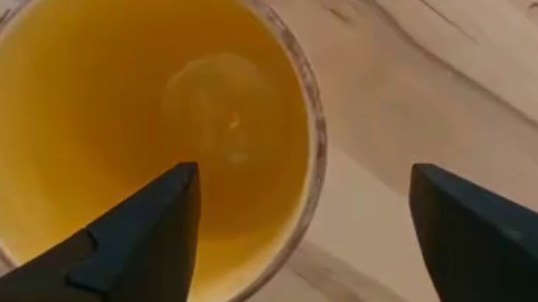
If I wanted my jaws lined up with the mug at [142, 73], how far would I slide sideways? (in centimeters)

5.0 cm left.

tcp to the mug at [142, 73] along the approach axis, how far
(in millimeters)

54 mm.

